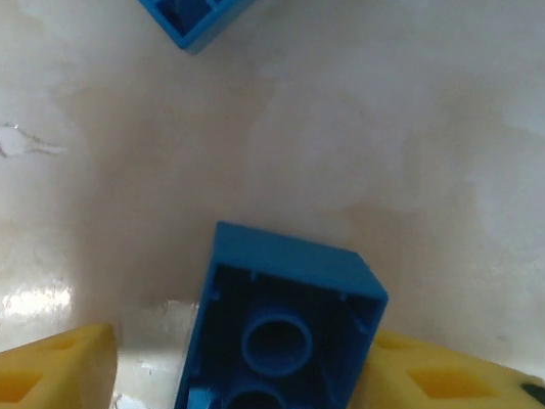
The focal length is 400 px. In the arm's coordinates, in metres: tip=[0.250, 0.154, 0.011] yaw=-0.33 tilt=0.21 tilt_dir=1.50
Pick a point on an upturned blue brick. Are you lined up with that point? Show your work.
Upturned blue brick: pixel (279, 341)
Going straight down, the gripper lands at: (225, 343)
Gap right in the image ≈ 0.011 m
Gap up in the image ≈ 0.010 m
Image right, in the arm's axes = (cos(yaw), sin(yaw)) = (cos(-0.33), sin(-0.33)) = (0.946, -0.324)
Image up, in the arm's axes = (-sin(yaw), cos(yaw)) = (0.324, 0.946)
Move = gap right × image right + gap up × image up = 0.011 × (0.946, -0.324) + 0.010 × (0.324, 0.946) = (0.014, 0.006) m
Goal = tip + move = (0.250, 0.154) + (0.014, 0.006) = (0.264, 0.160) m
Length of the move = √(0.014² + 0.006²) = 0.015 m
Lined up (within 0.02 m)? 0.015 < 0.02, so yes
